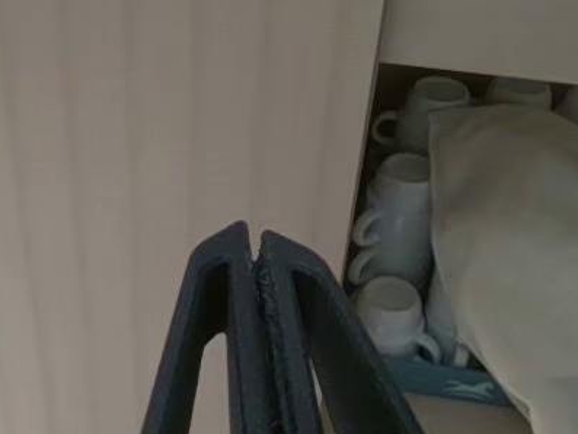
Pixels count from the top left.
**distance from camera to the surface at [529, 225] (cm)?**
Around 86.1 centimeters.

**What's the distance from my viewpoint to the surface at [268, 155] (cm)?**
Roughly 66.3 centimeters.

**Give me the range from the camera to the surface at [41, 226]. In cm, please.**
72.7 centimeters.

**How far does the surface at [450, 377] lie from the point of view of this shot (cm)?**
90.5 centimeters.

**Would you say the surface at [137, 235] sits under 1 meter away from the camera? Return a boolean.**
true

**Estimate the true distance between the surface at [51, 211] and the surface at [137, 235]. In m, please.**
Around 0.069 meters.

